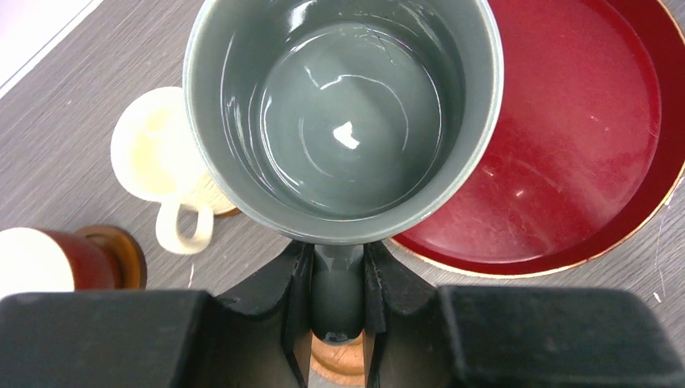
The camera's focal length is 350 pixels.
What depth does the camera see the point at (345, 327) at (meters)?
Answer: 0.111 m.
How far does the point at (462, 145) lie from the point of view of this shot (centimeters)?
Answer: 10.1 cm.
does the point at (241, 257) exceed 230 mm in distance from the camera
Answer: Yes.
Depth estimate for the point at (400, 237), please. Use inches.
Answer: 12.4 in.
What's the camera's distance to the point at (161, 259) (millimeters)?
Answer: 365 mm.
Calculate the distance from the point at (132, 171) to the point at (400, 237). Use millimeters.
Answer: 230 mm.
